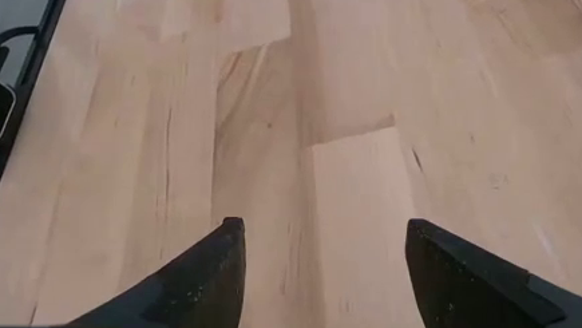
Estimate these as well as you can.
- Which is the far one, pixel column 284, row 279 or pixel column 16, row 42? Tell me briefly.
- Pixel column 16, row 42.
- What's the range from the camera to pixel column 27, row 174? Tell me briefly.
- I'd say 26.4 centimetres.
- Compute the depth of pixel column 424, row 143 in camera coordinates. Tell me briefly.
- Estimated at 19.0 centimetres.
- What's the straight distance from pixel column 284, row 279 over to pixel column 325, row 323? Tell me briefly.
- Estimated: 2.5 centimetres.
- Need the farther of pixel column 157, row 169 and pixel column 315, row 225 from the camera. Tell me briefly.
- Pixel column 157, row 169 is further.
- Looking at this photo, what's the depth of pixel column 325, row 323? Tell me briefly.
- The depth is 16.6 centimetres.
